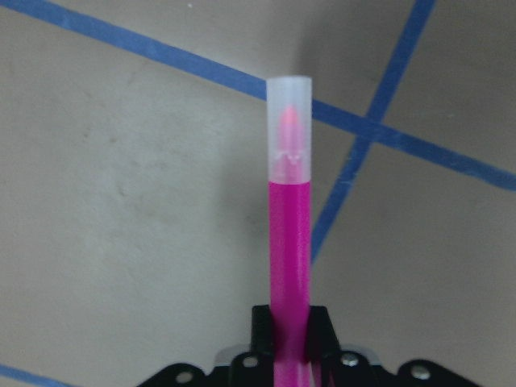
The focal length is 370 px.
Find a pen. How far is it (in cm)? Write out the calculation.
Location: (289, 93)
Endpoints: (269, 231), (309, 231)
Span in the image = 309 - 269 = 40 px
Actual span: about 1.5 cm
Distance from the camera = focal length * actual span / span in the image = 370 * 1.5 / 40 = 13.9 cm
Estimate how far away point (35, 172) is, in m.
0.213
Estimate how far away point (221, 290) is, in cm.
23.9
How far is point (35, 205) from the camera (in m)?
0.219
